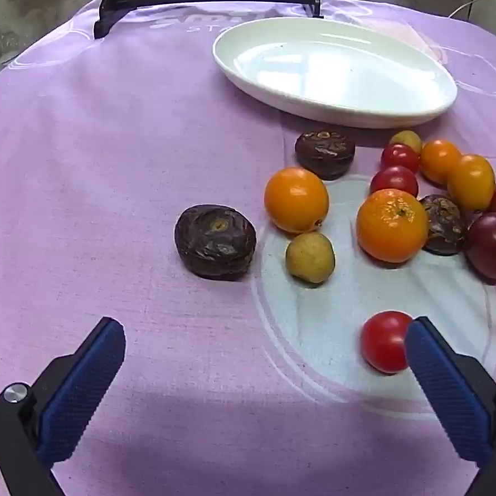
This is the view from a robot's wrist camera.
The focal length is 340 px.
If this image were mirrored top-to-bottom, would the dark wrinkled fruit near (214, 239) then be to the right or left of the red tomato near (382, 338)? left
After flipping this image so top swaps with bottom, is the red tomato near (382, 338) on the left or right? right
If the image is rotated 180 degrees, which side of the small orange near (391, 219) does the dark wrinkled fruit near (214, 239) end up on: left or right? right
